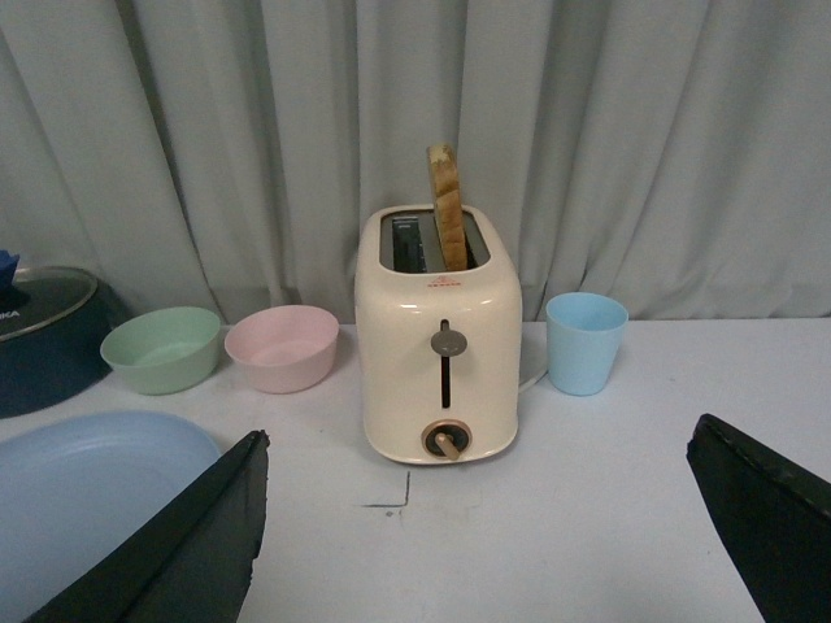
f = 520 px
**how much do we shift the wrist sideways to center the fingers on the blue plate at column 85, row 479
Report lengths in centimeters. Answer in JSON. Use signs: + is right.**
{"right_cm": -27.8}

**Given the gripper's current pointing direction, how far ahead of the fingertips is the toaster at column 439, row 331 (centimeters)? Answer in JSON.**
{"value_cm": 22.3}

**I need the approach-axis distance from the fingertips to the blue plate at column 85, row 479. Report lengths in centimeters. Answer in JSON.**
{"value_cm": 21.8}

